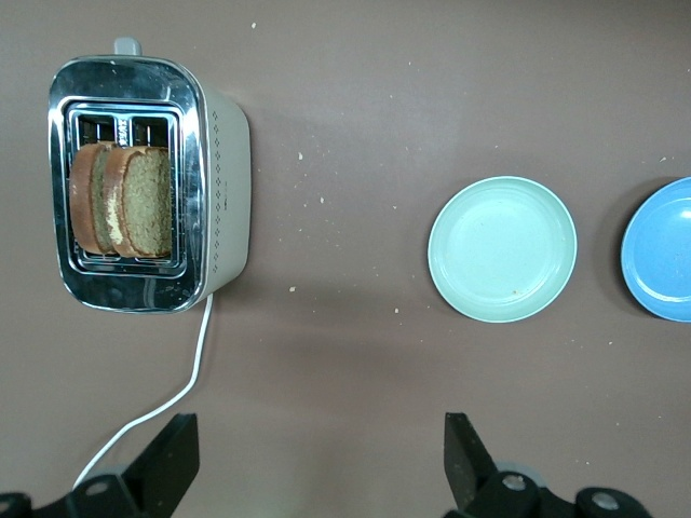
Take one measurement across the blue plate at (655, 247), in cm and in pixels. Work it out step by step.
Physical size ≈ 16.5 cm
Edges: (655, 192), (655, 314)
Size in pixels = 314 − 192 = 122 px
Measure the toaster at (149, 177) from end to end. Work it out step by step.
Physical size ≈ 24.3 cm
Edges: (149, 57), (149, 312)
Size in pixels = 312 − 57 = 255 px
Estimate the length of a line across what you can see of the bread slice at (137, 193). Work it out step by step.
Physical size ≈ 10.0 cm
Edges: (137, 147), (137, 256)
Size in pixels = 256 − 147 = 109 px
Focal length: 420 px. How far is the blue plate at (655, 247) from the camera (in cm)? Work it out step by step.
Depth = focal length × physical size / size in pixels = 420 × 16.5 / 122 = 56.8 cm
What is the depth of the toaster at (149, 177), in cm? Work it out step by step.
Depth = focal length × physical size / size in pixels = 420 × 24.3 / 255 = 40.0 cm
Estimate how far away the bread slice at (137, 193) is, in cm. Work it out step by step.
Depth = focal length × physical size / size in pixels = 420 × 10.0 / 109 = 38.5 cm
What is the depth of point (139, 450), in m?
0.65
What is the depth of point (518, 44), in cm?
53.3
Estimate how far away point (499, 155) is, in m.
0.56
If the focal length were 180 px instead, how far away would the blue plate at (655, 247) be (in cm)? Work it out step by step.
Depth = focal length × physical size / size in pixels = 180 × 16.5 / 122 = 24.3 cm
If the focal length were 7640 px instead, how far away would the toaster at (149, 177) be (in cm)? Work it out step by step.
Depth = focal length × physical size / size in pixels = 7640 × 24.3 / 255 = 728.0 cm
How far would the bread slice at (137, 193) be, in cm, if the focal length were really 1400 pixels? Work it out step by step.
Depth = focal length × physical size / size in pixels = 1400 × 10.0 / 109 = 128.4 cm
